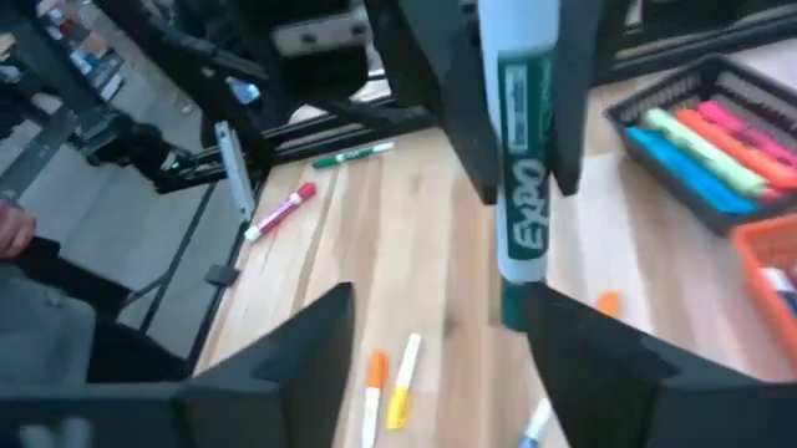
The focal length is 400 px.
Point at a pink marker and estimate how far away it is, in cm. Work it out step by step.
Location: (305, 192)
Edge pixels: (247, 239), (314, 184)
Size in the image = √((314 − 247)² + (239 − 184)²) = 87 px
True size ≈ 12.4 cm
Depth = focal length × true size ÷ size in the image = 400 × 12.4 ÷ 87 = 57.0 cm
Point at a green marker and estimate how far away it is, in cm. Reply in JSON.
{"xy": [361, 153], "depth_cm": 58.1}
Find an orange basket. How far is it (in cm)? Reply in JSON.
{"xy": [765, 238], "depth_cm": 27.6}
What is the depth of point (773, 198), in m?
0.285
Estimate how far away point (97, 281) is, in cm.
187.7
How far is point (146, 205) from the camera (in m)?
2.570
